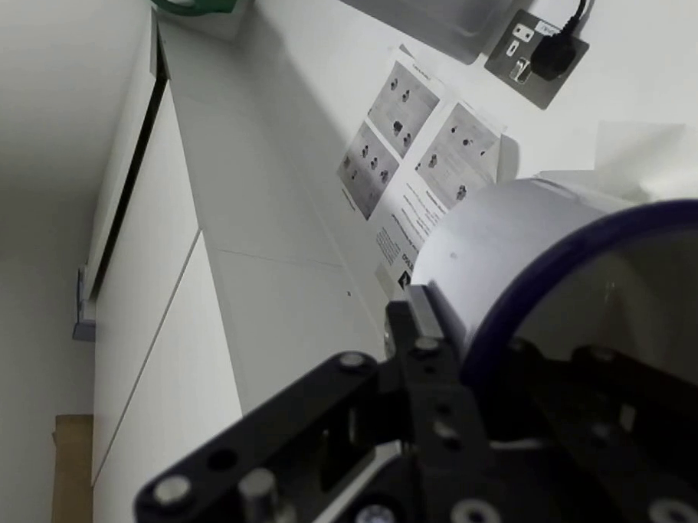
### Say the depth of the spot at pixel [177, 105]. Reply in plain English.
It's about 97.9 cm away.

### Answer this for the image: the spot at pixel [313, 310] closer to the camera than the tilted white mug located at [497, 229]? Return a boolean.
false

### How far into the scene is the spot at pixel [674, 102], counting from the camera? Reply in plain English.
Maybe 50.2 cm.

### How far is the spot at pixel [674, 102] located from the tilted white mug located at [497, 229]? Reply in plain English.
Estimated: 46.0 cm.

### i need the depth for the spot at pixel [106, 274]
Reply in plain English.
Estimated at 132.2 cm.

### How far off is the spot at pixel [243, 446] from whoever took this picture? Reply in plain English.
Its depth is about 9.5 cm.

